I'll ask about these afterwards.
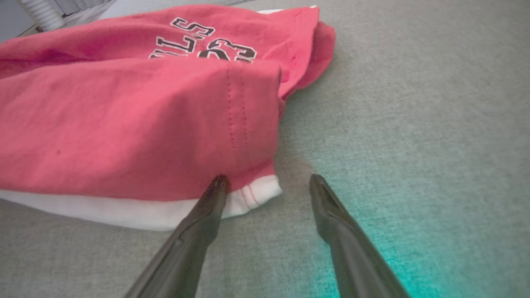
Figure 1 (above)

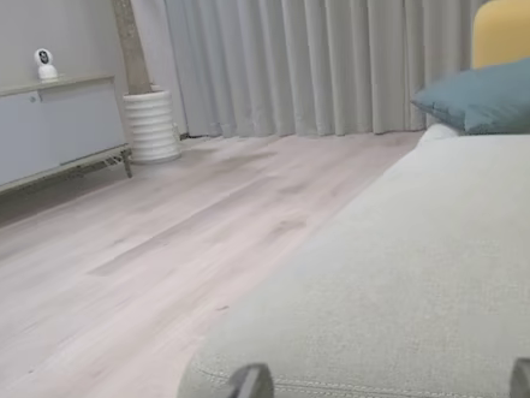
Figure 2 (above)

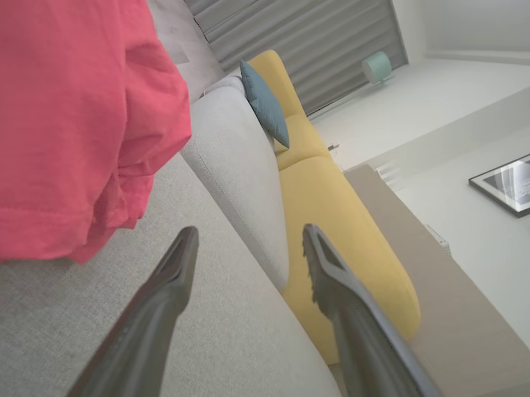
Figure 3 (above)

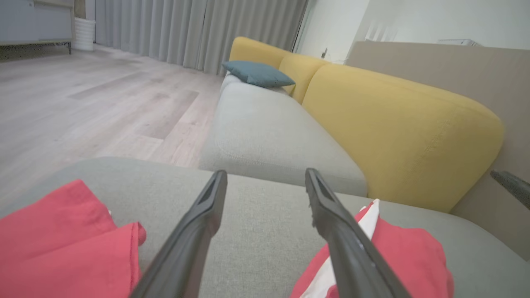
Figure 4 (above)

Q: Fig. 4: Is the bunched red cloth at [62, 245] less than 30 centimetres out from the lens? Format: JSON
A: {"value": true}
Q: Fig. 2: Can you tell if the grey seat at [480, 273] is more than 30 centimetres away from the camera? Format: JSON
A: {"value": true}
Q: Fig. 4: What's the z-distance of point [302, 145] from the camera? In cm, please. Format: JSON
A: {"value_cm": 70.5}
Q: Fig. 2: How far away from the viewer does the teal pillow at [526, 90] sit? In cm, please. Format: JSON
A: {"value_cm": 148.8}
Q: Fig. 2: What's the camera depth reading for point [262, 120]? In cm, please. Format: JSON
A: {"value_cm": 416.6}
